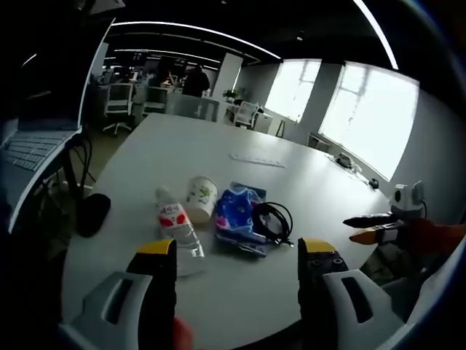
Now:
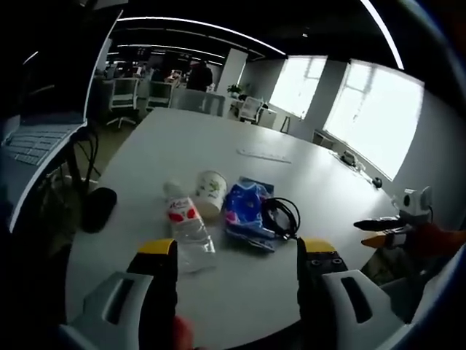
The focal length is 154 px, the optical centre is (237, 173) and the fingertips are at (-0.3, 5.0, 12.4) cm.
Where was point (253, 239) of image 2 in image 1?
[244, 244]
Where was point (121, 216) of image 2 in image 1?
[115, 221]
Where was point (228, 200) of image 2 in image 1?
[220, 206]
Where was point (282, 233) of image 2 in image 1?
[274, 238]
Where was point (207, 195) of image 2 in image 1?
[198, 200]
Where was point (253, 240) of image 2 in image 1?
[243, 245]
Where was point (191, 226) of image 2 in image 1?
[181, 231]
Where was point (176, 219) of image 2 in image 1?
[166, 224]
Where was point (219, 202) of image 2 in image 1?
[209, 207]
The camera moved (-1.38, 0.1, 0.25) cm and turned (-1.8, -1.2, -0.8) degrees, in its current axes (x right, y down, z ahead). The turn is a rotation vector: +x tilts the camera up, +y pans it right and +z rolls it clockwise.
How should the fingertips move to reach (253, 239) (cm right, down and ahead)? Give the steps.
Same point in image 1: (244, 244)
Lens distortion: small
Without the rotation = (244, 244) rotated by (1.8, 1.2, 0.8) degrees = (246, 238)
Disparity in x = 246 − 253 = -7 px, too small to triangulate
Estimated depth ≈ 26.3 cm
Right of the camera ≈ 3.0 cm
Down from the camera ≈ 12.0 cm
Offset = (right, down, depth) − fingertips = (3.0, 12.0, 26.3) − (-0.3, 5.0, 12.4) = (3.3, 7.0, 13.9) cm
Between the fingers? no
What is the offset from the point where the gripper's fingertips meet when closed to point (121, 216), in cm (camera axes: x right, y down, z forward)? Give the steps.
Same point in image 1: (115, 221)
Lens distortion: too large to triangulate
Estimated depth ≈ 21.7 cm
Right of the camera ≈ -21.3 cm
Down from the camera ≈ 7.9 cm
Offset = (right, down, depth) − fingertips = (-21.3, 7.9, 21.7) − (-0.3, 5.0, 12.4) = (-21.0, 2.9, 9.3) cm
Between the fingers? no
